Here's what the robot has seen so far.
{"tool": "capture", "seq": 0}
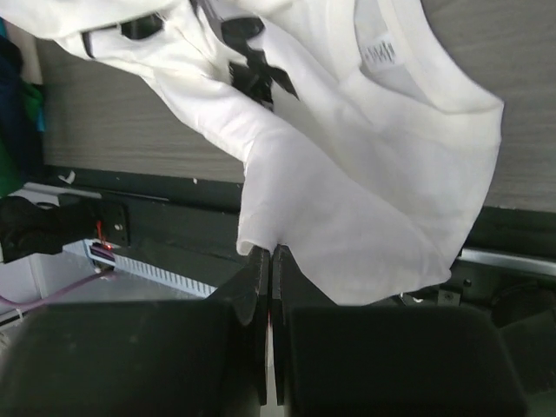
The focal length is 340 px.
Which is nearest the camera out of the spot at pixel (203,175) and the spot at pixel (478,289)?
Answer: spot at pixel (478,289)
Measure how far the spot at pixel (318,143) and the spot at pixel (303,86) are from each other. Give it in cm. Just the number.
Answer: 4.9
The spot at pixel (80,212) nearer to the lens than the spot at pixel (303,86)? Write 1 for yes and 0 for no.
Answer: 0
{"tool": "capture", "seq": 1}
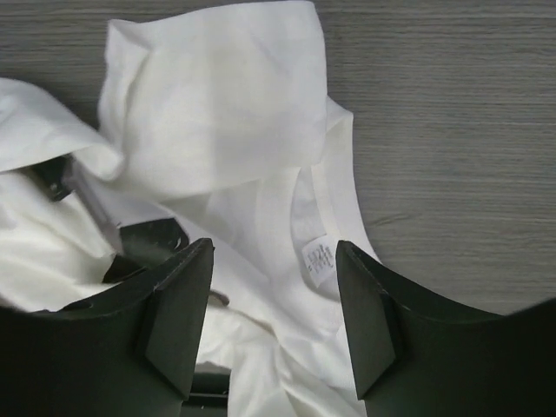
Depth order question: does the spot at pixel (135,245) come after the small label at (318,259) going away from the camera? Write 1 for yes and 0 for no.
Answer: 0
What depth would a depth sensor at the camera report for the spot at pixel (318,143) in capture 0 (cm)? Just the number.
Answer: 30.0
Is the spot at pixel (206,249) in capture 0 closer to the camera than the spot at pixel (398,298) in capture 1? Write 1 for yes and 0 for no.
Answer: 0
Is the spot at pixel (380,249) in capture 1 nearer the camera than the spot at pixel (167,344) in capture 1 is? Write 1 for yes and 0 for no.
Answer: 0
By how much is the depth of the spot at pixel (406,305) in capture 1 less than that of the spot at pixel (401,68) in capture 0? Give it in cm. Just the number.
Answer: 18.8
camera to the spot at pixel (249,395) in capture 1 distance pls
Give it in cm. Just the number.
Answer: 24.6
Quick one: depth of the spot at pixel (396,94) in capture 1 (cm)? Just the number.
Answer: 22.3
